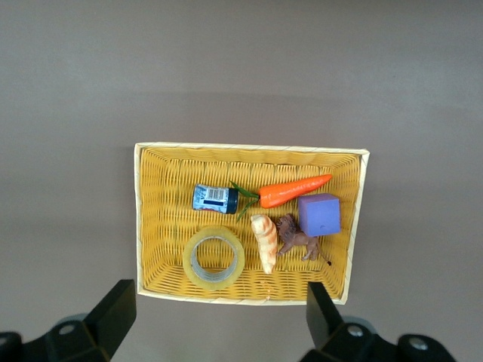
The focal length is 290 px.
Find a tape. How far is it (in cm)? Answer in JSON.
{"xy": [200, 277], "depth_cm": 52.0}
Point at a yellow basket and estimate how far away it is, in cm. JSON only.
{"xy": [168, 169], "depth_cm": 53.9}
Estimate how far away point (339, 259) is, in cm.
54.7
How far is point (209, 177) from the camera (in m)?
0.55
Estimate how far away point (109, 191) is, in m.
0.55
